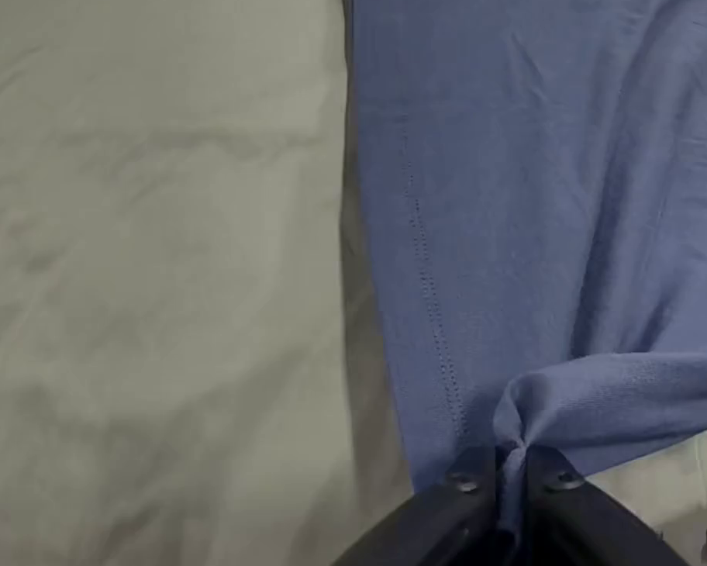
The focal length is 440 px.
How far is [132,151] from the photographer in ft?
0.557

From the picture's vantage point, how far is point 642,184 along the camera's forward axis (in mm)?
157

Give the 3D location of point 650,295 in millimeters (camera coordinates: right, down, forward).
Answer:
(115, 6, 144)

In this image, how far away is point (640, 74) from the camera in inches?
6.97

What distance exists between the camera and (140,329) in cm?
15.3

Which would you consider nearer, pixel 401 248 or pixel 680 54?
pixel 401 248

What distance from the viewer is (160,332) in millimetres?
153

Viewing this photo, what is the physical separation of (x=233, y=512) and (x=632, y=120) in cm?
23.5

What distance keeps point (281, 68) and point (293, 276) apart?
9.8cm

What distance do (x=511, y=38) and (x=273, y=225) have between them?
0.137 meters

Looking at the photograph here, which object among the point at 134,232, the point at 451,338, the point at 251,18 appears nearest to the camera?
the point at 451,338

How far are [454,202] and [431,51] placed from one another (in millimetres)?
73

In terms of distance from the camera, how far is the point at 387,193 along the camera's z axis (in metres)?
0.157

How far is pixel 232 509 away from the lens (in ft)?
0.459

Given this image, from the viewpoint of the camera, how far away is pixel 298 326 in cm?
15.9

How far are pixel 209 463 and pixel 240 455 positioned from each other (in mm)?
12

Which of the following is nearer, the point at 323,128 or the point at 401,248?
the point at 401,248

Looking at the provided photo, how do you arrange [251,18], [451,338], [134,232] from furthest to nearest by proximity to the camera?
[251,18]
[134,232]
[451,338]

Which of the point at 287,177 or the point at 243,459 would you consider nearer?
the point at 243,459

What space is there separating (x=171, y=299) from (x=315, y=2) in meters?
0.160

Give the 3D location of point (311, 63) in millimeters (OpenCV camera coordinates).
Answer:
(-25, -100, 191)

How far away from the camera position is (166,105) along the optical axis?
177 mm

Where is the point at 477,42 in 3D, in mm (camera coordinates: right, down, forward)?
(50, -109, 174)
